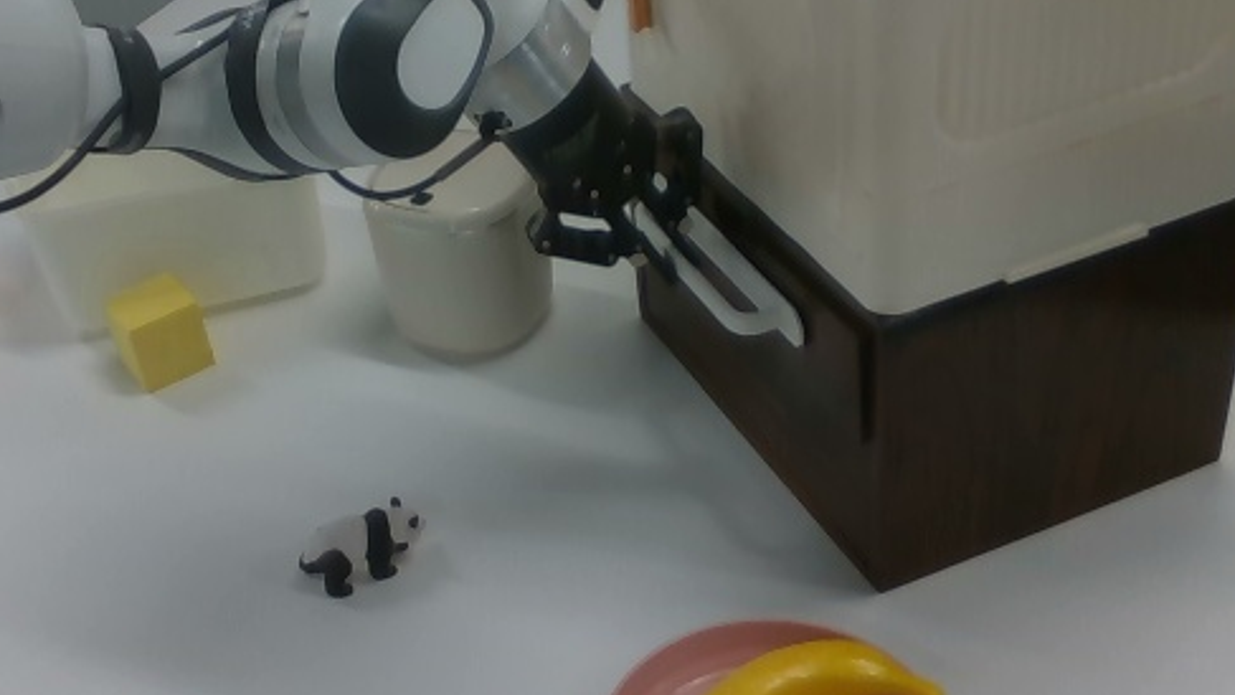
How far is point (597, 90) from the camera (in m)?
0.904
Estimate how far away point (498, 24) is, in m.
0.847
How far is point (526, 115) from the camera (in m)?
0.881
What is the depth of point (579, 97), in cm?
89.6
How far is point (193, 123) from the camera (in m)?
0.836
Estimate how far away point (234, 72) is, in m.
0.822
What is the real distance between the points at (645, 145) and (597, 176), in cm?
3.5
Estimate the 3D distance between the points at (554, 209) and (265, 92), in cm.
22.6
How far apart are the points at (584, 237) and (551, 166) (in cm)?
9.4
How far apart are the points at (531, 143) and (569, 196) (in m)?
0.063
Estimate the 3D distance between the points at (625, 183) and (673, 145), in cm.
3.8
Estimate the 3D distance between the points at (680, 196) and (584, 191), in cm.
6.7
